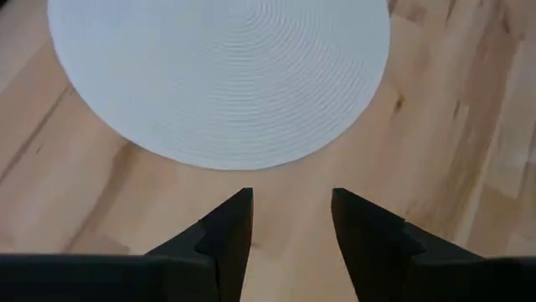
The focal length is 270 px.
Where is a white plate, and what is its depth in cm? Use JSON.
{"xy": [218, 75], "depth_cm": 28.2}
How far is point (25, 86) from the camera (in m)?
0.25
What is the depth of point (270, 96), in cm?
28.5
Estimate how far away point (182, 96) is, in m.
0.27
